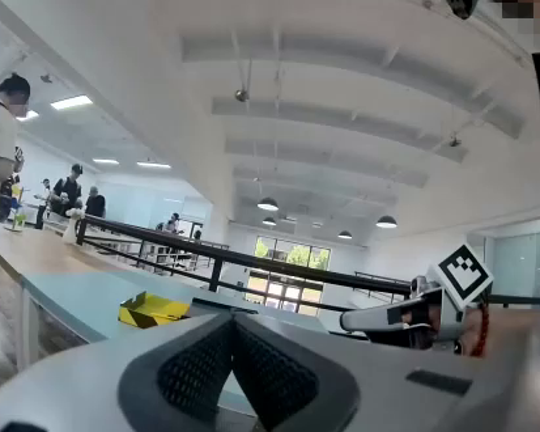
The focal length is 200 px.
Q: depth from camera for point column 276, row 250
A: ~602 cm
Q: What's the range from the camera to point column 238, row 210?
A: ~620 cm
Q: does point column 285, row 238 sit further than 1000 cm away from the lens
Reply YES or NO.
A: NO
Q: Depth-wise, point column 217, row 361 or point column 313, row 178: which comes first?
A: Point column 217, row 361
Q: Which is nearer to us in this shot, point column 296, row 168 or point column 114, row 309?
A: Point column 114, row 309
